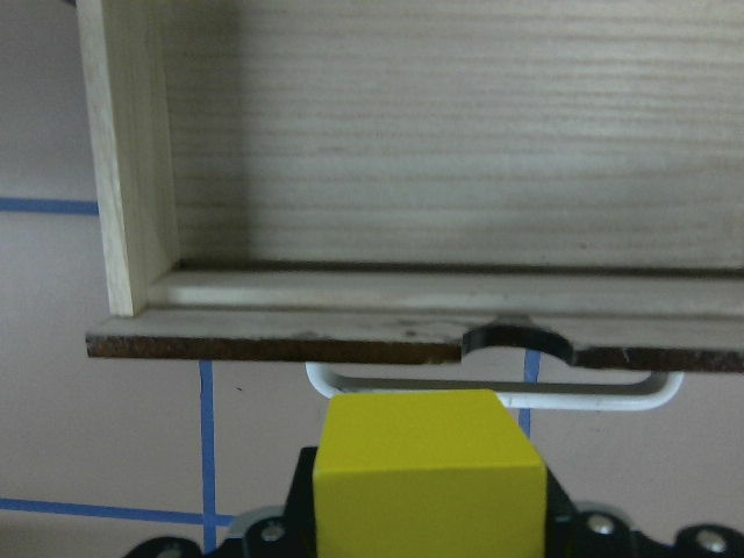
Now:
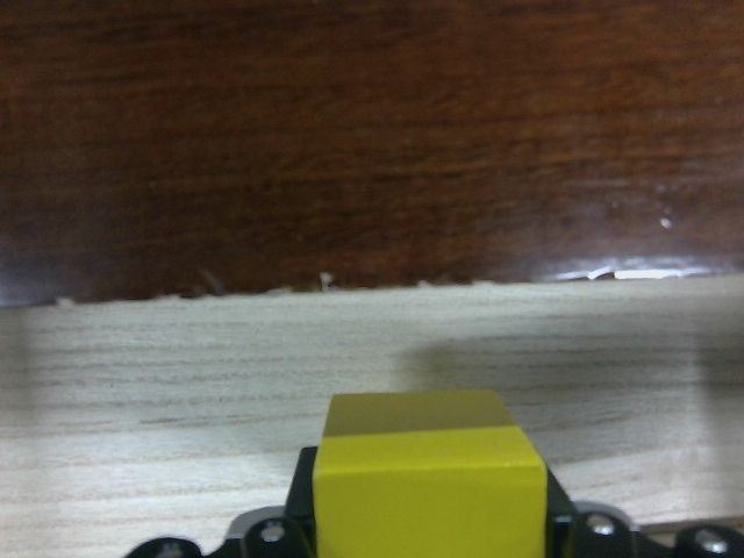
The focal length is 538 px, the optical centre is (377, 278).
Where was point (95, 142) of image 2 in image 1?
out of view
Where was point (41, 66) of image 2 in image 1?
out of view
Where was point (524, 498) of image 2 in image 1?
moved
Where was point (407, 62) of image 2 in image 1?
out of view
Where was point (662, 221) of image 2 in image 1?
out of view
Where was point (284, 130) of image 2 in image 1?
out of view
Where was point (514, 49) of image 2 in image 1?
out of view
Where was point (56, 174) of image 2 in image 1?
out of view
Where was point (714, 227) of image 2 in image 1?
out of view
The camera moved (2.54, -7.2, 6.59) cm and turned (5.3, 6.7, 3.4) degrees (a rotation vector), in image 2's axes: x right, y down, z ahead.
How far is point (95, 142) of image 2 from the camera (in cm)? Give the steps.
Same point in image 1: out of view, so can't triangulate
Depth by eye ~ 9.4 cm
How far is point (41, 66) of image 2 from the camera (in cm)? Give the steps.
Same point in image 1: out of view, so can't triangulate
Depth by eye ~ 9.2 cm
